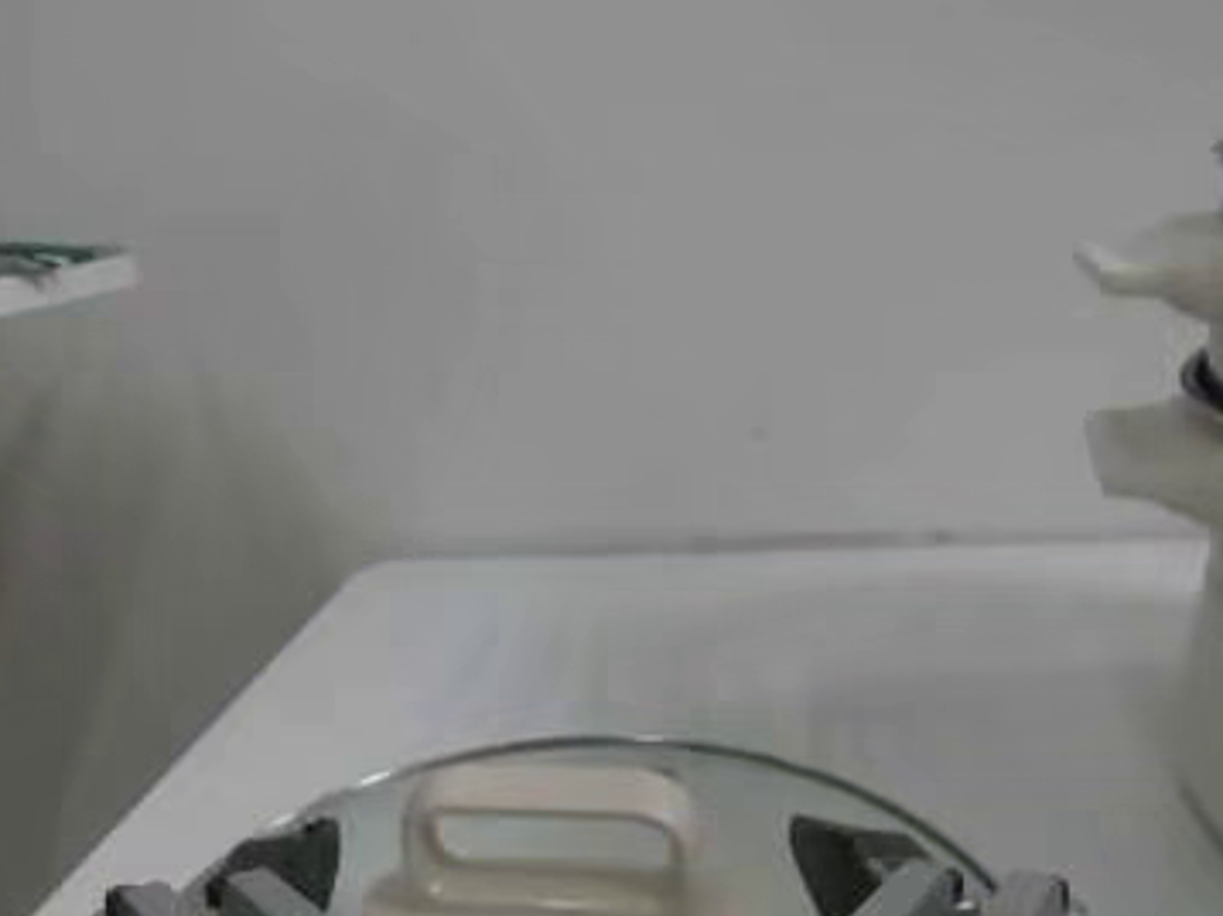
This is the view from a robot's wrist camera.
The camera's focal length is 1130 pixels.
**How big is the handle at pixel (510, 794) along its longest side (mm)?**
That's around 84 mm.

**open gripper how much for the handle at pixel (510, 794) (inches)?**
Around 1.7 in across.

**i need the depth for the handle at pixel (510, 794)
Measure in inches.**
Roughly 12.4 in from the viewpoint.

